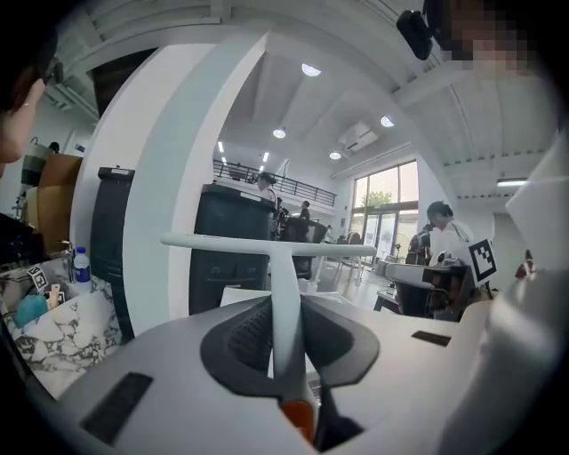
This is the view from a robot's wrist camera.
Question: What's the distance from my viewpoint to the point at (255, 288) (m)?
Answer: 0.88

Question: From this vantage point, how far off is the point at (387, 123) (m)?
Answer: 3.14

Question: is the point at (195, 123) further away than 0.2 m from cam
Answer: yes

Question: Please identify which of the point at (354, 298) and the point at (370, 131) is nearest the camera.
Answer: point at (354, 298)

